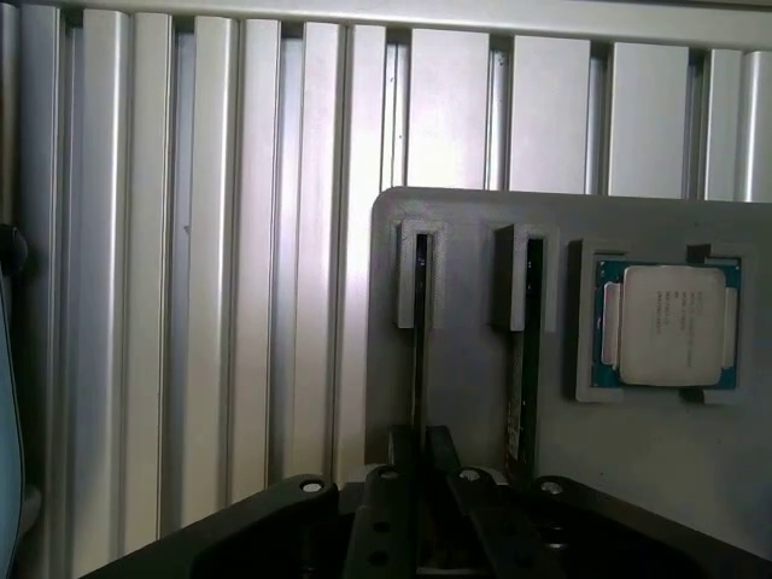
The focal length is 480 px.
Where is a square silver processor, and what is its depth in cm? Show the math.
Position in the image: (670, 323)
Endpoints: (670, 386), (675, 266)
Span in the image = sqrt((675 - 670)^2 + (386 - 266)^2) = 120 px
Actual span ≈ 4.2 cm
Distance = focal length * actual span / span in the image = 480 * 4.2 / 120 = 16.8 cm
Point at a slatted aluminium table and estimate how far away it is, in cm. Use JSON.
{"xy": [240, 302], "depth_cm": 17.9}
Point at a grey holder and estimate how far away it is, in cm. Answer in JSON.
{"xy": [469, 399], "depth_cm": 17.4}
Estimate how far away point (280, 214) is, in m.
0.180
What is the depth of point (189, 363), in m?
0.178
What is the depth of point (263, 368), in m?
0.180
